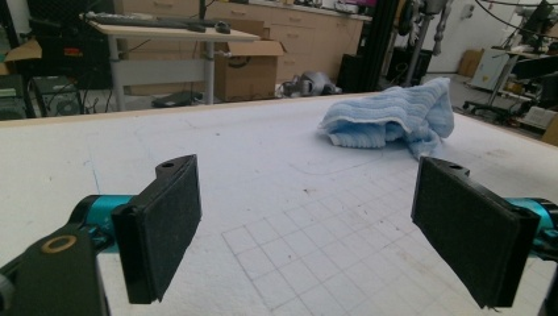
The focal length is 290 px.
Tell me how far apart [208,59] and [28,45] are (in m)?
1.423

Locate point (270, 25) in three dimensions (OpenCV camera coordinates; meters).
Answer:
(-0.084, -1.260, 2.712)

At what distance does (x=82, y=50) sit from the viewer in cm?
218.7

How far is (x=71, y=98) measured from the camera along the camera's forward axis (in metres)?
1.391

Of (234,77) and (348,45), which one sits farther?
(348,45)

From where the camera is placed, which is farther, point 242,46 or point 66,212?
point 242,46

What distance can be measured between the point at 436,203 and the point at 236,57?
7.955ft

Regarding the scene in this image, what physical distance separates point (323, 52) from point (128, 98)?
6.637ft

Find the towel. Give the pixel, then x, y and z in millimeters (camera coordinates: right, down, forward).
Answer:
[395, 119], at (152, -51, 372)

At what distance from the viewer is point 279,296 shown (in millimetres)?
176

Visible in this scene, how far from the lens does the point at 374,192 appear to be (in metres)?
0.296

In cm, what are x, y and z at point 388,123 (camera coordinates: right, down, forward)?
(15.3, -4.9, 39.9)

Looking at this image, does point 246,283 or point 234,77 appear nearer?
point 246,283

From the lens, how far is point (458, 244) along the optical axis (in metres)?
0.077

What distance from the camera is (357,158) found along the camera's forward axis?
363 millimetres

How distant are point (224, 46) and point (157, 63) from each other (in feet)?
2.163

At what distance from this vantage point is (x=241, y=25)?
8.158 ft

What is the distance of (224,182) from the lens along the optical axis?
281 mm
